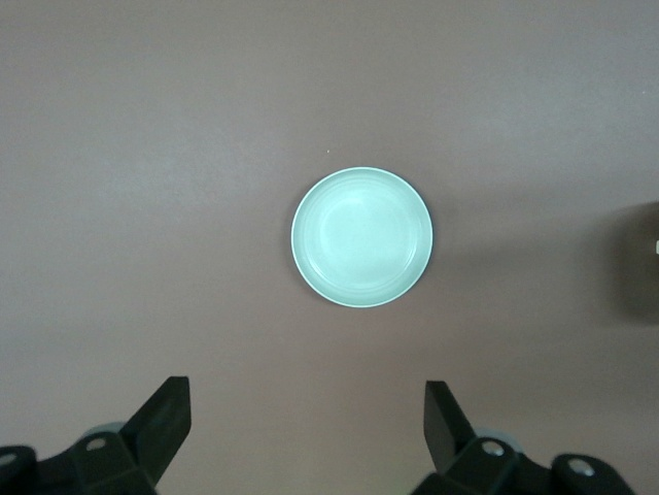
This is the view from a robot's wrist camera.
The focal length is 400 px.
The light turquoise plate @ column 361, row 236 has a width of 18.4 centimetres.
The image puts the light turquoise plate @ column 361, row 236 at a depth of 53.8 centimetres.
